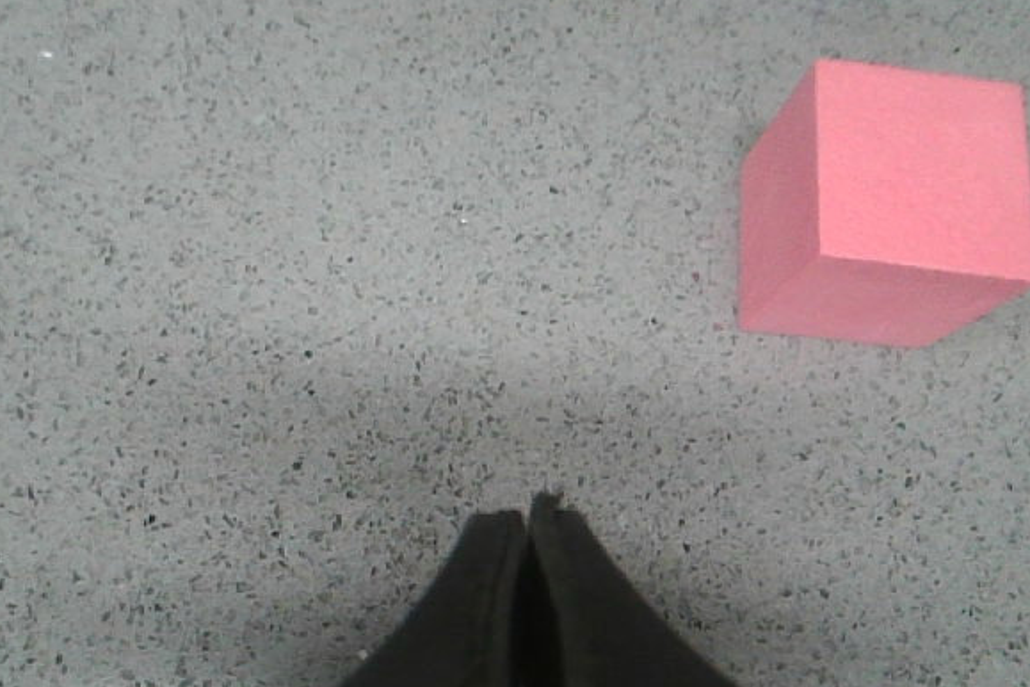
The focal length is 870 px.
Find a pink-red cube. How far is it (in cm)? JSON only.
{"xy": [890, 230], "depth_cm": 22.4}
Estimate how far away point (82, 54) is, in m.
0.274
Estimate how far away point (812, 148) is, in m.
0.232
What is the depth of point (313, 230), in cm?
26.6
